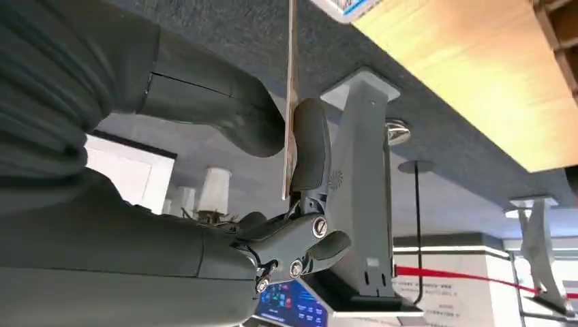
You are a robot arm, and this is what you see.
the point at column 345, row 314 z distance from camera: 3.2ft
the blue screen observed depth: 25.0ft
point-to-point distance the point at column 380, row 238–the point at column 437, row 183: 6.2ft
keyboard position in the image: not in frame
